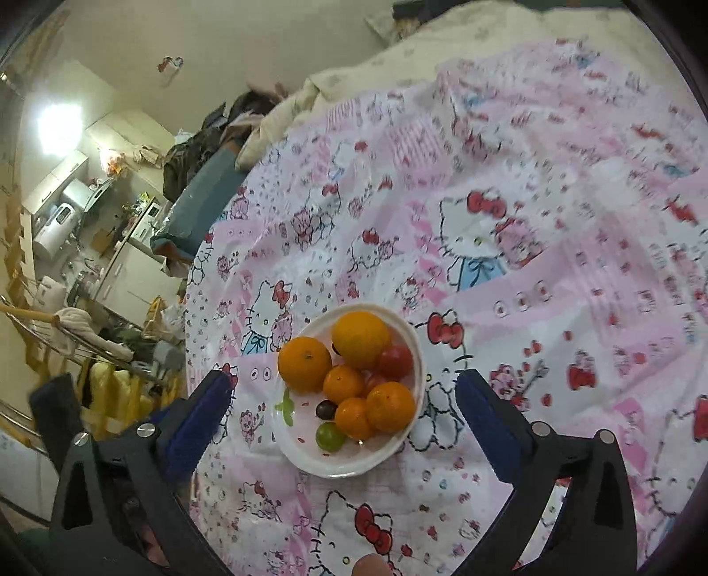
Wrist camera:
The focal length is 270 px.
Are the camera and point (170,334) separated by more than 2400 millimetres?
No
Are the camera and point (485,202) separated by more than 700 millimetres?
No
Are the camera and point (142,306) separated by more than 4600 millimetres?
No
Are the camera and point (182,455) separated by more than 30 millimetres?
Yes
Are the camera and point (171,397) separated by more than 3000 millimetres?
No
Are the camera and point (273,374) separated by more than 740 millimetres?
No
